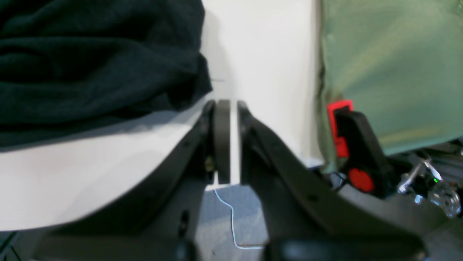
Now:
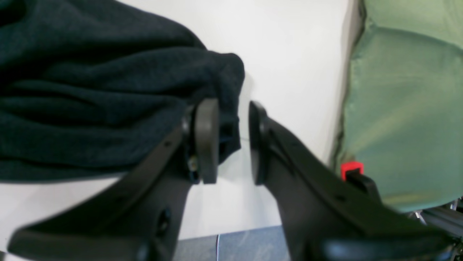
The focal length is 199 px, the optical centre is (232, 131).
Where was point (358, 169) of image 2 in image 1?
[347, 107]
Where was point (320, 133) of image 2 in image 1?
[300, 72]
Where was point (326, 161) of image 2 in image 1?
[310, 102]
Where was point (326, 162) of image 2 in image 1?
[310, 104]
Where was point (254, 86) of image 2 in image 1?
[217, 26]
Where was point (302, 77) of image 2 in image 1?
[270, 11]
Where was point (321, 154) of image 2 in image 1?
[304, 95]
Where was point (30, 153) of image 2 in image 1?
out of view
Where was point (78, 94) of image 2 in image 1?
[17, 44]
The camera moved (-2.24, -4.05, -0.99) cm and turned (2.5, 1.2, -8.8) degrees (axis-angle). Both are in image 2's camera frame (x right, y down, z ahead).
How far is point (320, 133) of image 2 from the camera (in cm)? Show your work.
Match in image 1: (300, 72)
Lens distortion: small
Without the rotation = (300, 72) rotated by (-2.5, -1.2, 8.8) degrees = (302, 92)
Disparity in y = 92 - 133 = -41 px
Pixels from centre = 92 - 131 = -39 px
Depth = (focal length * move down - pixels from centre * move ahead) / disparity = (199 * (-4.05) - (-39) * (-0.99)) / (-41) = (-805.95 - 38.61) / (-41) = -844.56 / (-41) = 20.6 cm
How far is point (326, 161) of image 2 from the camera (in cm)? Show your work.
Match in image 1: (310, 102)
Lens distortion: small
Without the rotation = (310, 102) rotated by (-2.5, -1.2, 8.8) degrees = (308, 123)
Disparity in y = 123 - 161 = -38 px
Pixels from centre = 123 - 131 = -8 px
Depth = (focal length * move down - pixels from centre * move ahead) / disparity = (199 * (-4.05) - (-8) * (-0.99)) / (-38) = (-805.95 - 7.92) / (-38) = -813.87 / (-38) = 21.4 cm
